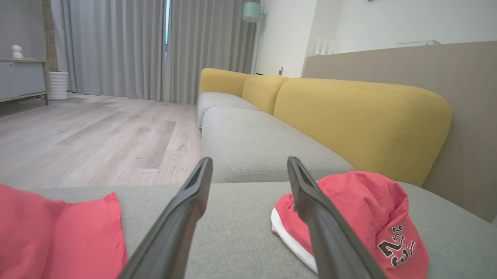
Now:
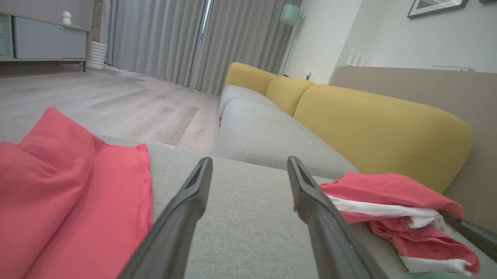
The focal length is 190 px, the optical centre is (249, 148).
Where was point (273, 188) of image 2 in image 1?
[267, 213]
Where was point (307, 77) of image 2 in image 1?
[280, 72]
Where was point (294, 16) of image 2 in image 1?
[256, 13]
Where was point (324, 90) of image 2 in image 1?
[299, 83]
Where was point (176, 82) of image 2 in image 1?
[148, 98]
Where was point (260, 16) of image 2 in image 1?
[222, 18]
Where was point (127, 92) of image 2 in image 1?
[97, 118]
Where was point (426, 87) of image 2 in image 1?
[396, 66]
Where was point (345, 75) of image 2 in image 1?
[316, 65]
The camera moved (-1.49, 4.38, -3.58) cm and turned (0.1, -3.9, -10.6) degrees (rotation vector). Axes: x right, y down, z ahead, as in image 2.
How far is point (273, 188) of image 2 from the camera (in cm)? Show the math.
Same point in image 1: (267, 213)
Lens distortion: small
Without the rotation = (267, 213) rotated by (-0.1, 3.9, 10.6) degrees = (268, 217)
Parallax in y = 217 - 188 = 29 px
Pixels from centre = 217 - 148 = 69 px
Depth = (focal length × move down - pixels from centre × move ahead) / parallax = (190 × 4.38 - 69 × (-3.58)) / 29 = (832.2 - (-247.02)) / 29 = 1079.22 / 29 = 37.2 cm
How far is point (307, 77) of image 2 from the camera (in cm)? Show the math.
Same point in image 1: (280, 72)
Lens distortion: small
Without the rotation = (280, 72) rotated by (-0.1, 3.9, 10.6) degrees = (307, 79)
Parallax in y = 79 - 77 = 2 px, too small to triangulate
Depth by eye ≈ 232.0 cm
